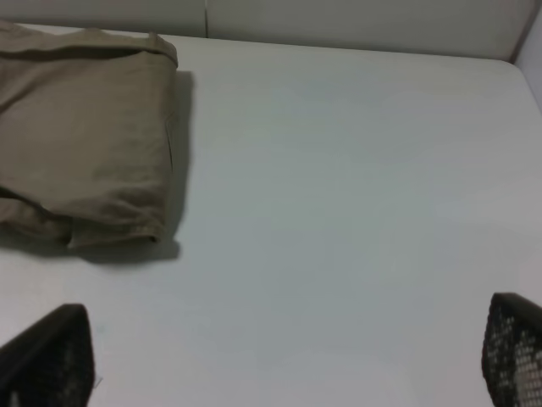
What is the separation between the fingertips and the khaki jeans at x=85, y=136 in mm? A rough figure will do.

414 millimeters

